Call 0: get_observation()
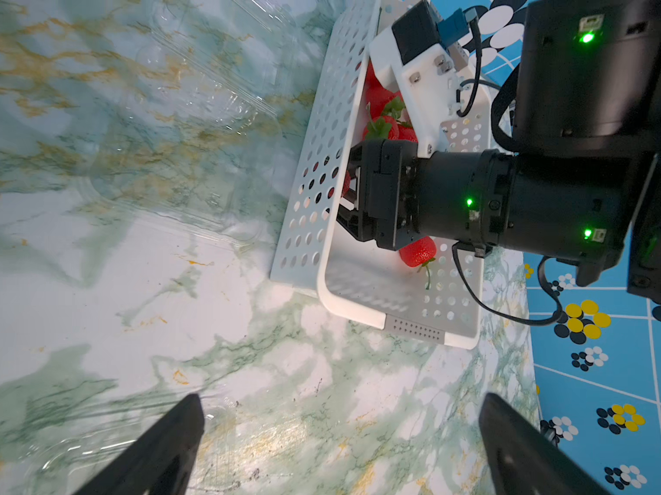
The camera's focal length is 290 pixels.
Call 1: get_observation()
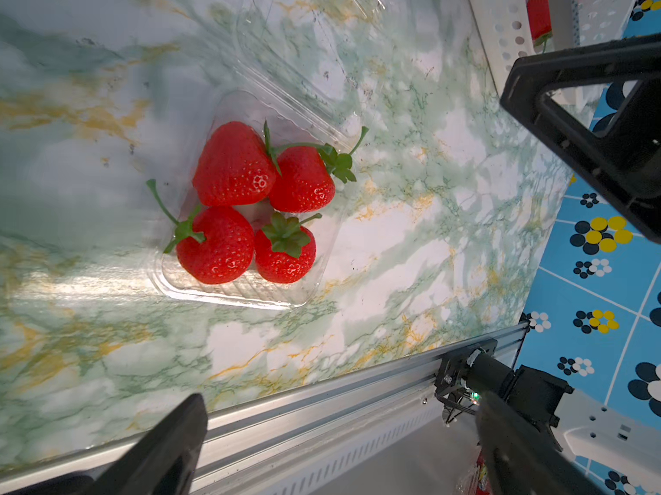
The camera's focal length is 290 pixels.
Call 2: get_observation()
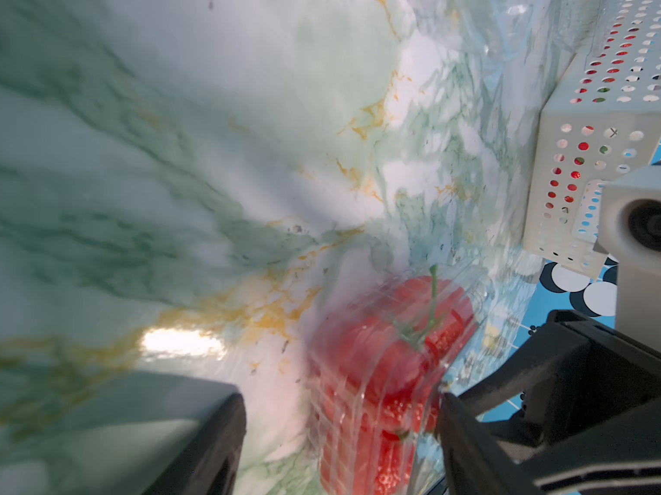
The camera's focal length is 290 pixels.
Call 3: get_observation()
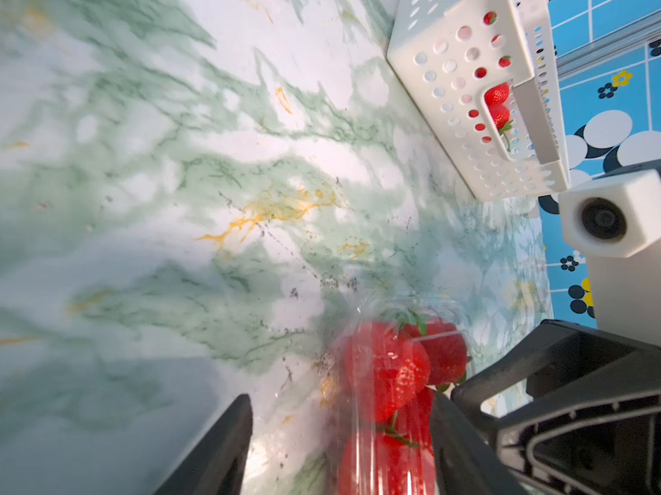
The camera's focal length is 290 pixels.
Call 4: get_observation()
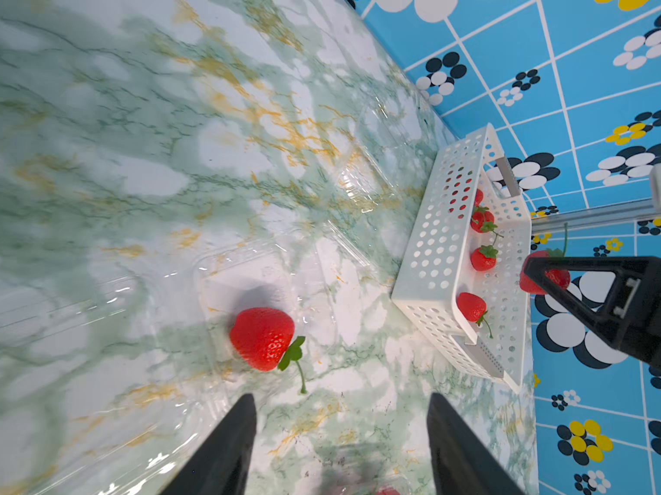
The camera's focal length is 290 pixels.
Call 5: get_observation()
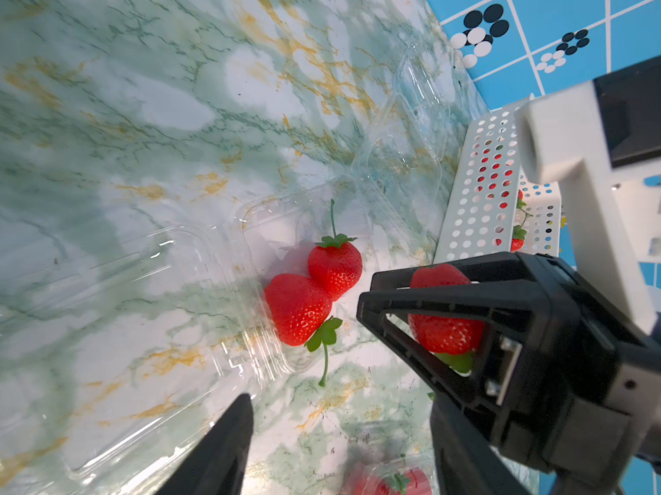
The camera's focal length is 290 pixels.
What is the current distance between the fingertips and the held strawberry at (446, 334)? ~63 mm.
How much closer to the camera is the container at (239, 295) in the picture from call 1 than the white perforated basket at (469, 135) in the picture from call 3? 52 mm.
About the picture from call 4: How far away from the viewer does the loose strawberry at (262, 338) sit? ~199 mm.
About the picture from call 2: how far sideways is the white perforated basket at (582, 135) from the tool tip Right: 213 mm.
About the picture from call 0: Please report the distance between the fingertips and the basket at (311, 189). ~159 mm.
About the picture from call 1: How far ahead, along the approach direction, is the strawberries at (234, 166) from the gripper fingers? ~88 mm.
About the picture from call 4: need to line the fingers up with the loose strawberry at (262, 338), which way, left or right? Left.
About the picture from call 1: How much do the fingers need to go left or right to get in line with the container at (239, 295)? Left: 66 mm.
